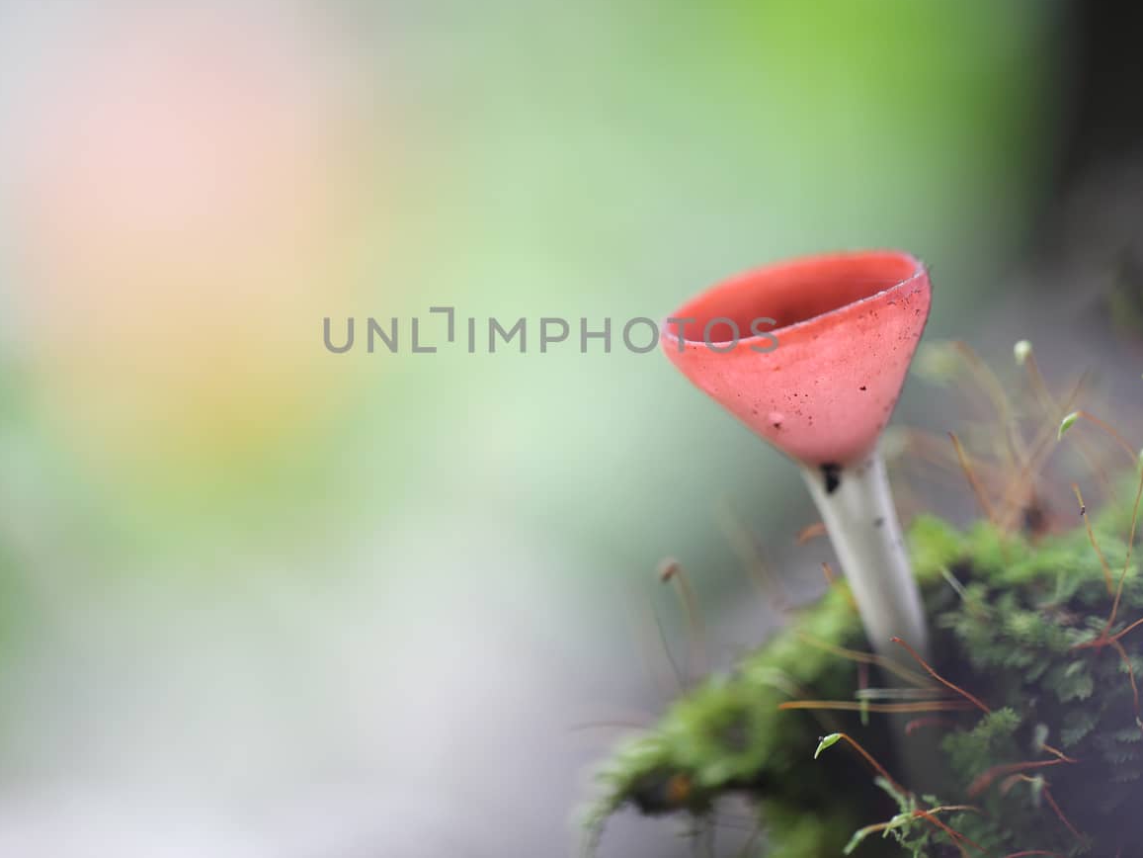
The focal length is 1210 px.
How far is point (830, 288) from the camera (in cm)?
10.1
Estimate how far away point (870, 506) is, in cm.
9.4
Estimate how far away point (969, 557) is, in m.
0.11
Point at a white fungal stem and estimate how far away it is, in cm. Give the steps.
Pixel: (871, 552)
Endpoints: (842, 468), (903, 657)
Size in the image = √((903 - 842)² + (657 - 468)²) = 199 px
True size ≈ 1.6 cm
Distance from the camera = focal length · true size / size in the image = 1210 · 1.6 / 199 = 9.7 cm
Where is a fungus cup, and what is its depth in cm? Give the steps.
Pixel: (824, 396)
Endpoints: (776, 264), (923, 652)
Size in the image = √((923 - 776)² + (652 - 264)²) = 415 px
True size ≈ 3.1 cm
Distance from the camera = focal length · true size / size in the image = 1210 · 3.1 / 415 = 9.0 cm
